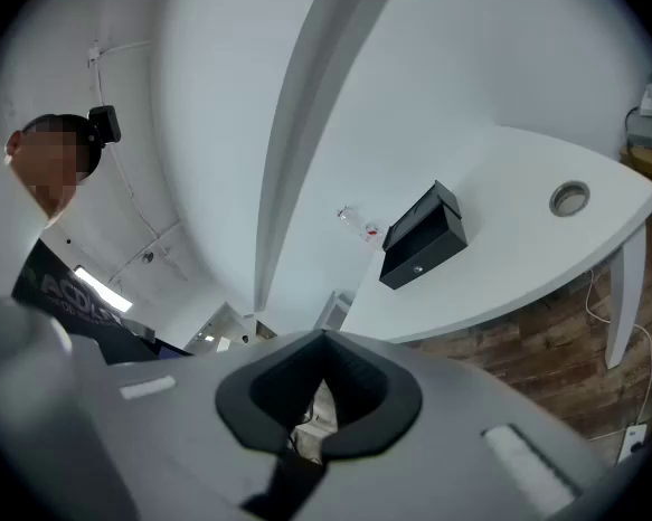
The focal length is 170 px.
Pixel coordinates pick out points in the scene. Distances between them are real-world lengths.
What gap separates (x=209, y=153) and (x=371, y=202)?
3.368ft

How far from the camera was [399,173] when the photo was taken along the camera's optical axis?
60.5 cm

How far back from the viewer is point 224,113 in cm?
57.9

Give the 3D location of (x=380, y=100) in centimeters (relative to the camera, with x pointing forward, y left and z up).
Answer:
(44.5, -20.1, 57.4)

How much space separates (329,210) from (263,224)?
47.9 centimetres

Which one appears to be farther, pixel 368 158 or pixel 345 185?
pixel 345 185

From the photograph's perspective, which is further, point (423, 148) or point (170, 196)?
point (170, 196)

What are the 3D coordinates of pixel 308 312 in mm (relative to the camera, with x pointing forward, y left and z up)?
(1978, 212, -624)

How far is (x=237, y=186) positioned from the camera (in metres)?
0.88

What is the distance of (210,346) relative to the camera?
13.943 feet

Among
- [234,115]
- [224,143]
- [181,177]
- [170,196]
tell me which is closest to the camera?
[234,115]

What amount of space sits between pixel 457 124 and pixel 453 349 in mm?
1149

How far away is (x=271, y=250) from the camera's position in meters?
1.45

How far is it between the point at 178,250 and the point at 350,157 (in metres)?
3.04

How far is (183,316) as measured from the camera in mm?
2627

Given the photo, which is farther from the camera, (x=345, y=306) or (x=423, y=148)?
(x=345, y=306)

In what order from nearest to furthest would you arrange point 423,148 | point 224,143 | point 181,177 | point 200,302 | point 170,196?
point 423,148, point 224,143, point 181,177, point 170,196, point 200,302

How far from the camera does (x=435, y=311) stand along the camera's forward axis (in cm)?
28.0

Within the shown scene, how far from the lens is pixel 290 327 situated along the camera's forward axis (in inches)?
113.58

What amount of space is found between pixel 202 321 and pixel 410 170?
3784mm

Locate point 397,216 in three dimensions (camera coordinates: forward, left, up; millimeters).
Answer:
(736, -334, 203)

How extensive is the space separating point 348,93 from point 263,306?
2.98m

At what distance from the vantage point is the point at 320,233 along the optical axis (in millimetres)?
1040
